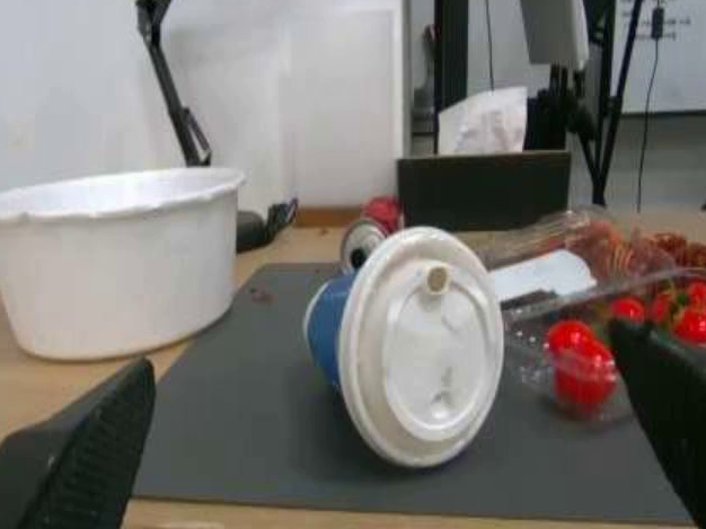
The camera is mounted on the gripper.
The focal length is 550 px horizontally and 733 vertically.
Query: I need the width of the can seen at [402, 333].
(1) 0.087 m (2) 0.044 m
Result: 1
